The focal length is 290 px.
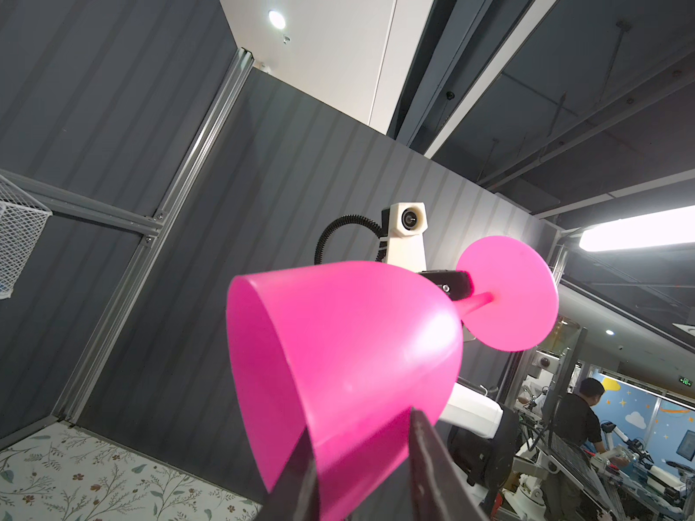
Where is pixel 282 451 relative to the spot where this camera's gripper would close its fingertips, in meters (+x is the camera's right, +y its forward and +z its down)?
(-0.029, 0.016, 0.015)

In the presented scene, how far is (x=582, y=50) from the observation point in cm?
215.1

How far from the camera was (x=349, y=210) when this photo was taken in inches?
31.67

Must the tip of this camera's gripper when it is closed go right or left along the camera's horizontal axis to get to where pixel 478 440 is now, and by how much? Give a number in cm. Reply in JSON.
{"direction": "right", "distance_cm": 20.0}

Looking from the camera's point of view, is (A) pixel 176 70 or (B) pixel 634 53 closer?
(A) pixel 176 70

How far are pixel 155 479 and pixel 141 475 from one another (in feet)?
0.098

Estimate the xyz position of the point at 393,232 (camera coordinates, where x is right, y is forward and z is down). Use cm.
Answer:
(4.8, 29.6, -2.7)

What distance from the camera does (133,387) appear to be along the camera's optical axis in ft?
2.512

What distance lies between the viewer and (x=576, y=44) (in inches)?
84.10

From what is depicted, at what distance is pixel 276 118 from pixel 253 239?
12.39 inches

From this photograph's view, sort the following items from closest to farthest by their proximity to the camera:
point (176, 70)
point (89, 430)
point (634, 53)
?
1. point (176, 70)
2. point (89, 430)
3. point (634, 53)

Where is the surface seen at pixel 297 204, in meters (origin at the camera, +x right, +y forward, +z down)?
(-0.131, 0.801, -0.142)

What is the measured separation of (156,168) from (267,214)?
258 mm

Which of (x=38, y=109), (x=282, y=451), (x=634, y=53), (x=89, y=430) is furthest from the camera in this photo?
(x=634, y=53)

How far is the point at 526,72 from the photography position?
2.548 m

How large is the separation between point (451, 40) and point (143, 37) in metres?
2.469

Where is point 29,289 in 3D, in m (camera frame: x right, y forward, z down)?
(-0.548, 0.544, 0.047)

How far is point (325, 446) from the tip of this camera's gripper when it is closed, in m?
0.022

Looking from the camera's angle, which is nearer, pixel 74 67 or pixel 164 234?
pixel 74 67

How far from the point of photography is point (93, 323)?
72.6 cm

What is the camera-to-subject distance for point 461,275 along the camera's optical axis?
0.209m

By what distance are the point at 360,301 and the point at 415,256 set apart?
0.212 m

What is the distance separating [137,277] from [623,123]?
352.6cm

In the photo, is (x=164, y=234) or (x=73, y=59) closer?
(x=73, y=59)

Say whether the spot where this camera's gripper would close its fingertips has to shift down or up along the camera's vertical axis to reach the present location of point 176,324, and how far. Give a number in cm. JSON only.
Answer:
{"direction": "down", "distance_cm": 10.1}

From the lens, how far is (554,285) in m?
0.163

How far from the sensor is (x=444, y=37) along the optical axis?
7.484 ft
